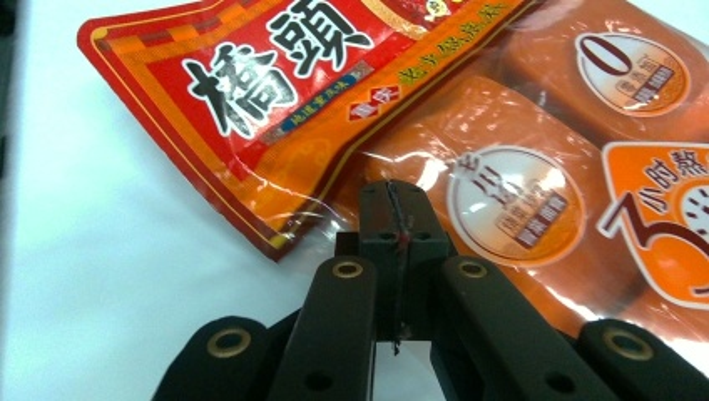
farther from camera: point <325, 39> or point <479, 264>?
point <325, 39>
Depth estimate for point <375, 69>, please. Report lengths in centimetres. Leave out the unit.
11.2
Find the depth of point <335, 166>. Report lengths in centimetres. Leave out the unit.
9.9
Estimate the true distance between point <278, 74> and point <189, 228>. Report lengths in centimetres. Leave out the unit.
5.5
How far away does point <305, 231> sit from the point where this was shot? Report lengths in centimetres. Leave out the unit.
9.8
